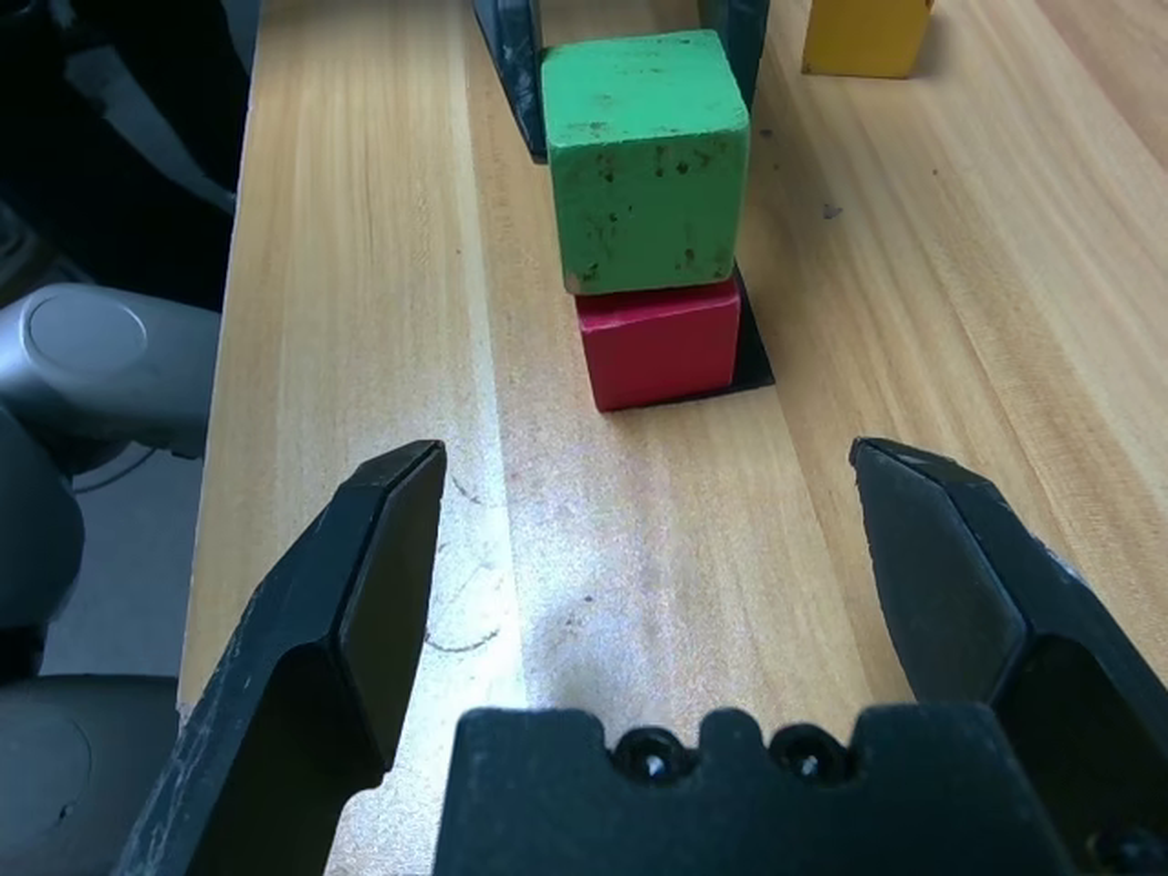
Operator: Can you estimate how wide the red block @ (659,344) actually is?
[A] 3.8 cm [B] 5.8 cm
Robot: [A] 3.8 cm
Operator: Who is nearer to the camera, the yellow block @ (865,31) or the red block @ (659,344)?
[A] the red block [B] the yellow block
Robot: [A] the red block
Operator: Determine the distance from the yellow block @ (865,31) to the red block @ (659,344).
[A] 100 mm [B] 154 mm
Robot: [B] 154 mm
